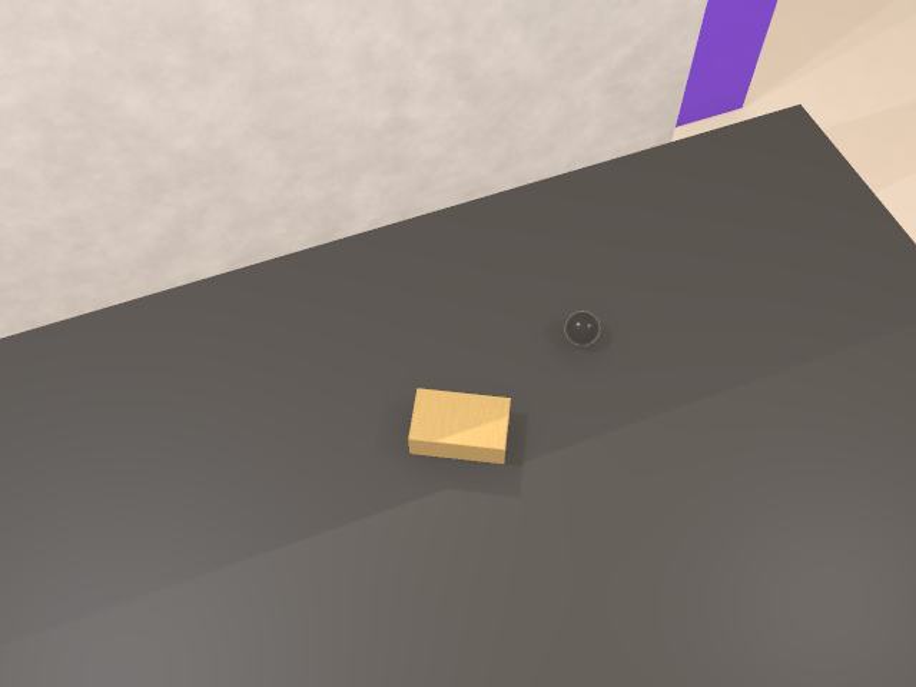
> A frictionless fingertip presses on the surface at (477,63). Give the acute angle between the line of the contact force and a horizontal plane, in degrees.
0 degrees.
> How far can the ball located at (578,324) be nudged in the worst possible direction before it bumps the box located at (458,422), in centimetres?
11.0 cm.
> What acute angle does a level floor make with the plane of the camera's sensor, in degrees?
33 degrees.
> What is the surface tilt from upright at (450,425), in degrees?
90 degrees.
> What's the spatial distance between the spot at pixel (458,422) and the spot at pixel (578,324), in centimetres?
18.1 cm.
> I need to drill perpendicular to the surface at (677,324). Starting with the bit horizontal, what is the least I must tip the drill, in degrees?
90 degrees.
